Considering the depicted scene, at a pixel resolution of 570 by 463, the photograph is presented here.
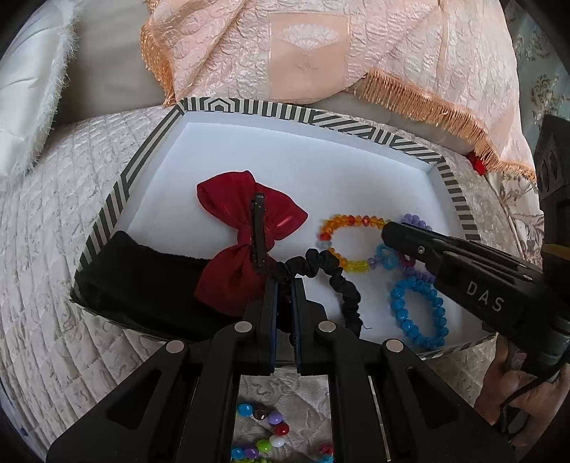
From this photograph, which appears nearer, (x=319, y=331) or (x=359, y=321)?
(x=319, y=331)

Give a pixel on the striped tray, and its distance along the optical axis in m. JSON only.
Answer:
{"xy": [459, 210], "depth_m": 0.189}

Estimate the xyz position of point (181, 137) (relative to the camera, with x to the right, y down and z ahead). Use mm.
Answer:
(-111, -105, 207)

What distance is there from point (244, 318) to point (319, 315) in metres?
0.032

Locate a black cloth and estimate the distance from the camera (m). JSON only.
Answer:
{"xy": [142, 274], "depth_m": 0.105}

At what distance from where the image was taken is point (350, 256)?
165 mm

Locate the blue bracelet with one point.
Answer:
(416, 313)

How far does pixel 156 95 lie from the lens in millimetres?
266

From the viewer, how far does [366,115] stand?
0.970 ft

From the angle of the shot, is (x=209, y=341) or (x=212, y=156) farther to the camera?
(x=212, y=156)

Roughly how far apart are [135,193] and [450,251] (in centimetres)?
22.0

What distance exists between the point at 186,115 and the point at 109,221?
6.12 inches

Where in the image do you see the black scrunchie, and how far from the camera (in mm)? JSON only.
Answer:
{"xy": [333, 274], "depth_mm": 140}

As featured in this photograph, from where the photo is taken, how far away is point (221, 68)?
22.3cm

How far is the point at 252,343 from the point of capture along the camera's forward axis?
7.3 centimetres

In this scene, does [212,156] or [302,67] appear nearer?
[212,156]

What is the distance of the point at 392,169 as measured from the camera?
23.1 centimetres

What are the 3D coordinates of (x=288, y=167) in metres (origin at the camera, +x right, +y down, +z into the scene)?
(0.006, -0.063, 0.203)

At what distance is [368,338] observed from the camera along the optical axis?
136 millimetres

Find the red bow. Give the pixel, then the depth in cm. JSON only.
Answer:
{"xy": [245, 235], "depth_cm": 13.6}

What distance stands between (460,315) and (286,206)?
0.657ft

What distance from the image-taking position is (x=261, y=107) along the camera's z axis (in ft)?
0.679
